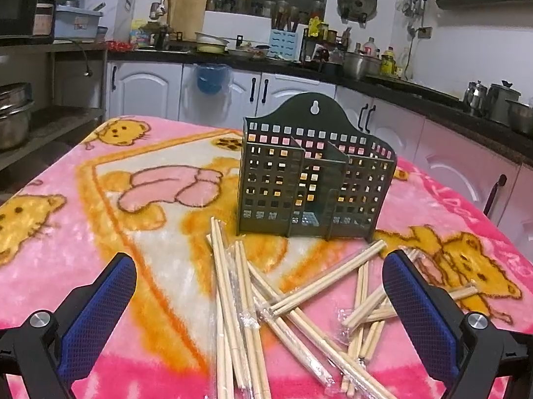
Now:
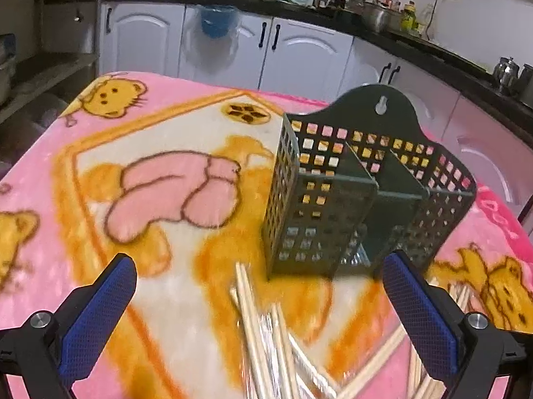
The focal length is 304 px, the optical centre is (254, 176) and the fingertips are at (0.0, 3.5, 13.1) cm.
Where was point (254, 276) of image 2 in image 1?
[226, 232]
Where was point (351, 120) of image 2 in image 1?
[293, 120]
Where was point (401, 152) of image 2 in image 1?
[338, 143]
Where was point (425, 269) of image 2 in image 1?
[371, 234]
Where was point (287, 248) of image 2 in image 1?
[248, 208]
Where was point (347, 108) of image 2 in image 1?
[289, 111]
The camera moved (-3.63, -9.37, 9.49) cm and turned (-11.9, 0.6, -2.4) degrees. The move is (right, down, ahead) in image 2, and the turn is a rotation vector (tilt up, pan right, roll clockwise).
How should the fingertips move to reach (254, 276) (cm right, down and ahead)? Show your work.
Same point in image 1: (226, 232)
Lens distortion: small
Without the rotation = (226, 232) rotated by (11.9, -0.6, 2.4) degrees = (222, 167)
Disparity in y = 167 - 276 = -109 px
Pixels from centre = 167 - 176 = -9 px
Depth = (focal length · move down - pixels from centre · move ahead) / disparity = (304 · (-9.37) - (-9) · 9.49) / (-109) = (-2848.48 - (-85.41)) / (-109) = -2763.07 / (-109) = 25.3 cm
Right of the camera ≈ 0.0 cm
Down from the camera ≈ 8.7 cm
From the fingertips = (right, down, depth) - fingertips = (0.0, 8.7, 25.3) - (0.0, 3.5, 13.1) = (0.0, 5.2, 12.2) cm
Would the fingertips close on that exact spot? no
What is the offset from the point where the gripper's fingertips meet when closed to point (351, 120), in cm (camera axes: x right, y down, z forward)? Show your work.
Same point in image 1: (293, 120)
Lens distortion: small
Without the rotation = (293, 120) rotated by (11.9, -0.6, 2.4) degrees = (296, 53)
Disparity in y = 53 - 120 = -67 px
Pixels from centre = 53 - 176 = -123 px
Depth = (focal length · move down - pixels from centre · move ahead) / disparity = (304 · (-9.37) - (-123) · 9.49) / (-67) = (-2848.48 - (-1167.27)) / (-67) = -1681.21 / (-67) = 25.1 cm
Right of the camera ≈ 8.4 cm
Down from the camera ≈ -4.9 cm
From the fingertips = (right, down, depth) - fingertips = (8.4, -4.9, 25.1) - (0.0, 3.5, 13.1) = (8.4, -8.4, 12.0) cm
Would the fingertips close on that exact spot? no
